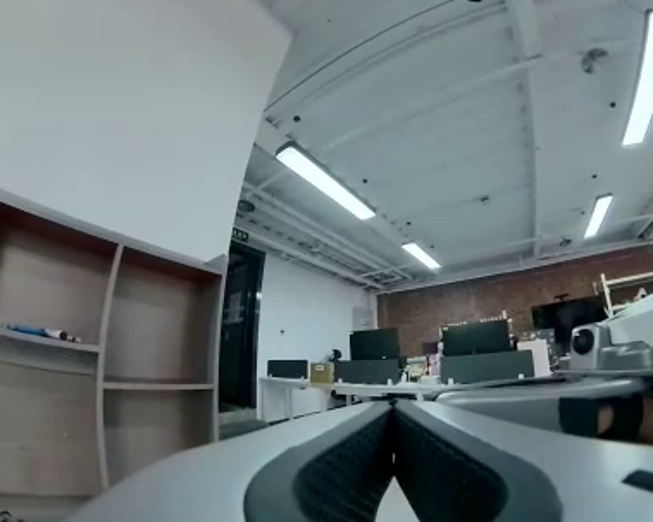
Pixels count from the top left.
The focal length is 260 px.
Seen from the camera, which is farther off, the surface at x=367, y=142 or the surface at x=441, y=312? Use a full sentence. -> Between the surface at x=441, y=312 and the surface at x=367, y=142, the one that lies farther from the camera is the surface at x=441, y=312.
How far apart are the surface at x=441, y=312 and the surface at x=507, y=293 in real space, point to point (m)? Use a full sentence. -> In the real scene, the surface at x=441, y=312 and the surface at x=507, y=293 are separated by 1.36 m, point to point.
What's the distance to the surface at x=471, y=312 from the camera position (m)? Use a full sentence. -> The surface at x=471, y=312 lies at roughly 4.38 m from the camera.
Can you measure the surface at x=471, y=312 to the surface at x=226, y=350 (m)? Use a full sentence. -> The distance of the surface at x=471, y=312 from the surface at x=226, y=350 is about 4.42 m.
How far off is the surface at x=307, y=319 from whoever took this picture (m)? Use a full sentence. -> The surface at x=307, y=319 appears at a camera distance of 4.57 m.
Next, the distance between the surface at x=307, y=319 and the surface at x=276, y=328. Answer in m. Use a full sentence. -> distance from the surface at x=307, y=319 to the surface at x=276, y=328 is roughly 0.63 m
